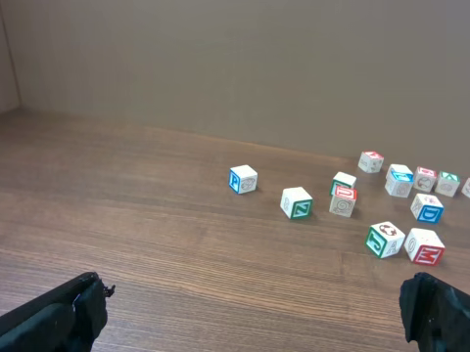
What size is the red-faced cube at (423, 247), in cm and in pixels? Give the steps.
Physical size ~ 4.1 cm
Endpoints: (422, 264), (426, 230)
Apparent size = sqrt((426 - 422)**2 + (264 - 230)**2) = 34 px
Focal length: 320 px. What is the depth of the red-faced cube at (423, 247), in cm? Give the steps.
Depth = focal length * physical size / apparent size = 320 * 4.1 / 34 = 38.6 cm
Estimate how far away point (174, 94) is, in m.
0.60
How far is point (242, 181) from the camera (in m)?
0.45
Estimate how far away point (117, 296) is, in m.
0.29
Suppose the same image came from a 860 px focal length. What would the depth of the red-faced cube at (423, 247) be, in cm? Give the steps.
Depth = focal length * physical size / apparent size = 860 * 4.1 / 34 = 103.7 cm
